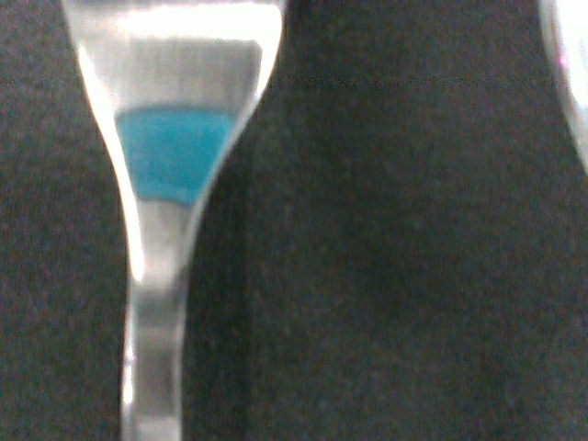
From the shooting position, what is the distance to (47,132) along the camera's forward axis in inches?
2.74

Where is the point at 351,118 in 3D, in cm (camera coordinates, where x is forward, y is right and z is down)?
(6.9, 0.7, -1.3)

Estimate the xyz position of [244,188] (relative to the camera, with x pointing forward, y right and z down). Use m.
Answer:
(0.069, -0.006, -0.004)

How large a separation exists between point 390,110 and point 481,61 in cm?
1.3

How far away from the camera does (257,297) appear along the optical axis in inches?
2.71

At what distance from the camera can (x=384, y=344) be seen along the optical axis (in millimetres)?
69

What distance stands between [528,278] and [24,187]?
63 millimetres

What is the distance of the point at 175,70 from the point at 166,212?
0.02 m

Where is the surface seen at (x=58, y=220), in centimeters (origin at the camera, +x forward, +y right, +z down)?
(6.9, -2.9, 0.0)

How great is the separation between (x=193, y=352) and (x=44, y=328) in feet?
0.06

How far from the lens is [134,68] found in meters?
0.07

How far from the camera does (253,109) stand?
2.70 inches

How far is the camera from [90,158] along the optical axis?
6.9cm

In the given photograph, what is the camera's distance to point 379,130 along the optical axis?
6.9cm

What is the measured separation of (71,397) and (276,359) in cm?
2.6

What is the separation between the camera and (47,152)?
7.0cm

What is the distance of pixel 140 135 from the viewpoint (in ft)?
0.22
